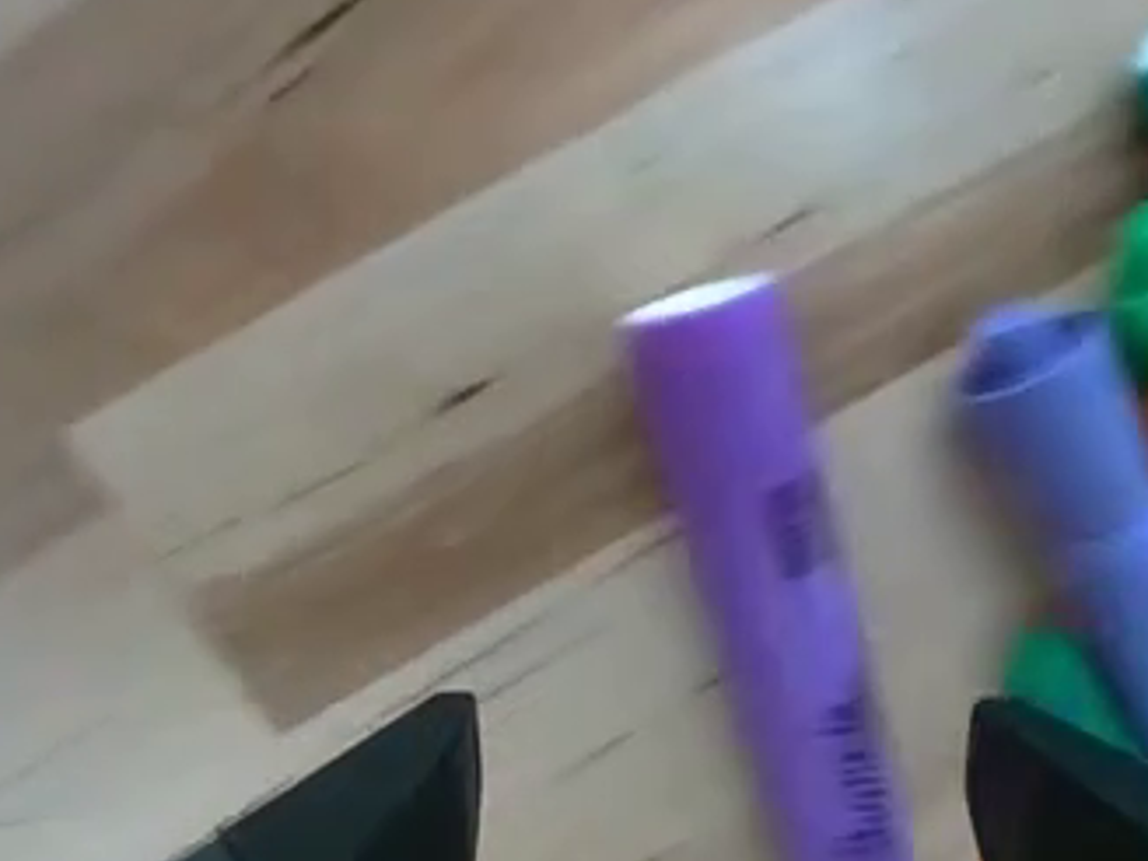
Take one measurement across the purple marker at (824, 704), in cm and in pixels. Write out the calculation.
Actual size ~ 1.8 cm
Edges: (738, 725), (871, 693)
Size in pixels = sqrt((871 - 738)**2 + (725 - 693)**2) = 137 px
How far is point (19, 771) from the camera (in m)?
0.140
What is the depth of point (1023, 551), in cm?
16.1
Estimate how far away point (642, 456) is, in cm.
14.6
